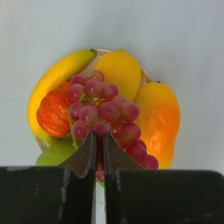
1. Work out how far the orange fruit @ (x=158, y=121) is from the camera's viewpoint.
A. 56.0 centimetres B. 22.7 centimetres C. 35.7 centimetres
B
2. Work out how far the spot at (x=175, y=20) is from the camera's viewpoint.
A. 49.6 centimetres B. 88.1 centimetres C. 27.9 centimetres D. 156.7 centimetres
C
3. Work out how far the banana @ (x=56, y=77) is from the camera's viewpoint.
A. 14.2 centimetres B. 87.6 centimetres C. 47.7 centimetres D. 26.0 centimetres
D
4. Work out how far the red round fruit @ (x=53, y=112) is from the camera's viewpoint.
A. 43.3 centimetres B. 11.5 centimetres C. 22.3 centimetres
C
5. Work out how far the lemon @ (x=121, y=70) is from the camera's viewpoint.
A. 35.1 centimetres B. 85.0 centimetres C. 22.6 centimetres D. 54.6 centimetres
C
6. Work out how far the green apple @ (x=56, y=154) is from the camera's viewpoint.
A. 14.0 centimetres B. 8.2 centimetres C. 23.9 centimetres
C
